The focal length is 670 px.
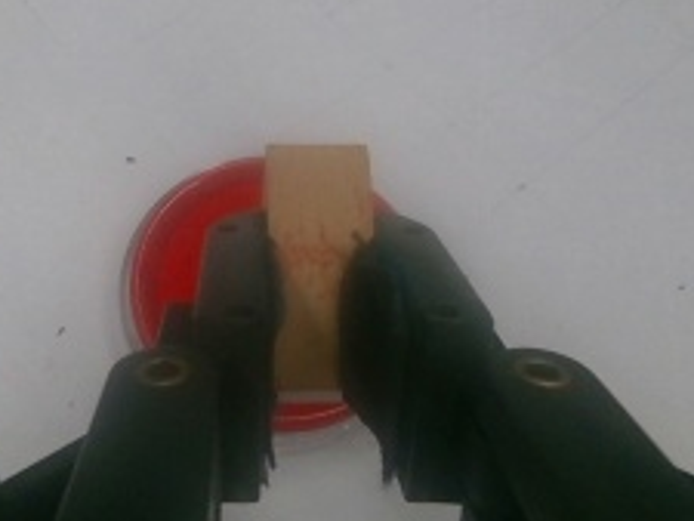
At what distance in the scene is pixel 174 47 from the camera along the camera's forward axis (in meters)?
0.217

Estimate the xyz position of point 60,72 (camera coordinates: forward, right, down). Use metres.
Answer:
(0.205, -0.092, -0.061)

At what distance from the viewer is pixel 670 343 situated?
19.9 cm

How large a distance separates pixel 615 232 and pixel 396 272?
142 mm

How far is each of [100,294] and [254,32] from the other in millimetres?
107

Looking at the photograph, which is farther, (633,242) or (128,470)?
(633,242)

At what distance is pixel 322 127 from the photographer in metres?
0.212

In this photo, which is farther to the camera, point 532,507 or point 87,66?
point 87,66

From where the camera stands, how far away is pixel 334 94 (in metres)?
0.219

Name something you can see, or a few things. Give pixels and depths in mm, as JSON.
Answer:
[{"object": "small tan wooden block", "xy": [319, 229], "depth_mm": 105}]

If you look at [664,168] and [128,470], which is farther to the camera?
[664,168]

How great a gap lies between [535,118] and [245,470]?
0.182 metres

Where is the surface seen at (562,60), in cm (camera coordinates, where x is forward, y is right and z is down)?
(24.3, 7.4, -7.0)

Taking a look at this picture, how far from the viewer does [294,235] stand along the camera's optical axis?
104 millimetres

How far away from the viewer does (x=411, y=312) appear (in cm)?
8.6

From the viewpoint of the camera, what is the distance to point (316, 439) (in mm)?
168

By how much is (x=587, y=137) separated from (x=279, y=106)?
0.331 feet

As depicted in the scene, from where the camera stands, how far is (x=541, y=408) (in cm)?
7.1
